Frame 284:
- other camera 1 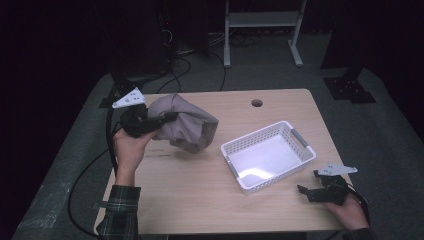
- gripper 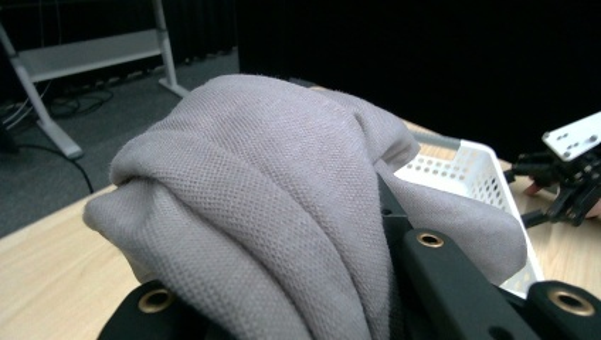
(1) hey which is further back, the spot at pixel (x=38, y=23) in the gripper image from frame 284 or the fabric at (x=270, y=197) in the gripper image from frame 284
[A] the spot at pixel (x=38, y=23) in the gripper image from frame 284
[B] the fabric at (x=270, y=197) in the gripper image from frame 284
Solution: A
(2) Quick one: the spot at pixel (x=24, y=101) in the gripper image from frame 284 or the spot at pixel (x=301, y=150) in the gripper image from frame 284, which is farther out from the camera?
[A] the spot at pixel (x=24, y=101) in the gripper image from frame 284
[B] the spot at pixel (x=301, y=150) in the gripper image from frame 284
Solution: A
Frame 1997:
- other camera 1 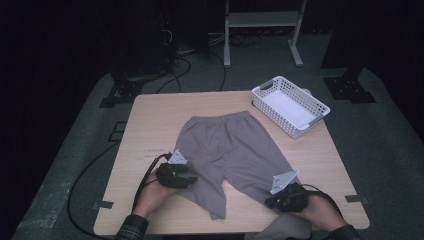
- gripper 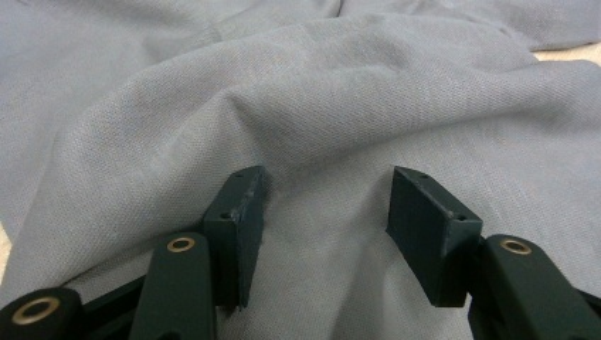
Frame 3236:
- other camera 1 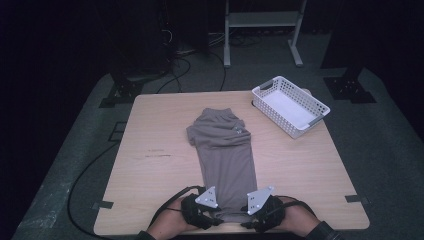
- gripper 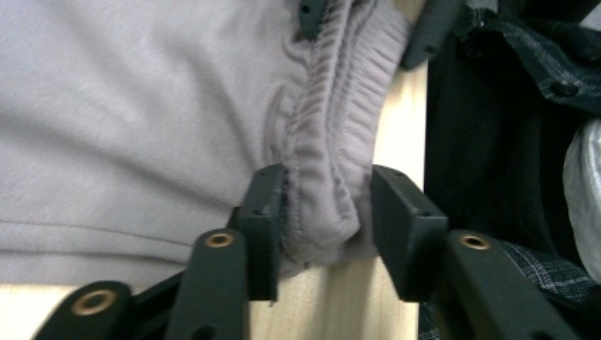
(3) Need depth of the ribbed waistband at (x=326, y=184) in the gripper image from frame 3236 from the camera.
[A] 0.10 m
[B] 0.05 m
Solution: A
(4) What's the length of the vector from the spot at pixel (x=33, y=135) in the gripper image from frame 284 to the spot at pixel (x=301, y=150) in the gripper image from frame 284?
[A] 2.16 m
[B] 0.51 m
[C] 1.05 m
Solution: A
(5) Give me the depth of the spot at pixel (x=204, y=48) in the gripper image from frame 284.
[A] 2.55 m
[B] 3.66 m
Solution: A
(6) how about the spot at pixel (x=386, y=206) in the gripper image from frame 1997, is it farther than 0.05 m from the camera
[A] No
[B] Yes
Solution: B
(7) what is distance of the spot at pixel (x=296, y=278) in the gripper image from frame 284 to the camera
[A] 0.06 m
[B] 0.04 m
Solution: A
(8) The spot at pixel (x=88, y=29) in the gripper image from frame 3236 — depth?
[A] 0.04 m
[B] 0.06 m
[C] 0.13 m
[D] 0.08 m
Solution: C
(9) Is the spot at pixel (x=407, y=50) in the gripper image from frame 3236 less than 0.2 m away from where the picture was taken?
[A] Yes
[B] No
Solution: A
